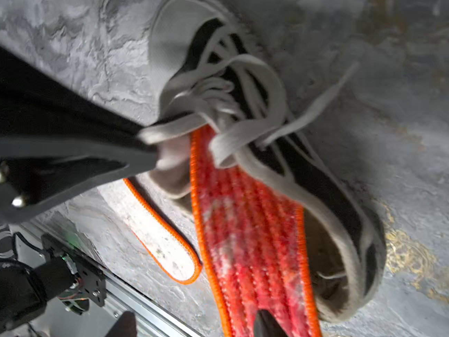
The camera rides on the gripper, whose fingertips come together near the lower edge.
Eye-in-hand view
Please say distance from gripper finger tip until the insole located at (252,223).
Approximately 2.4in
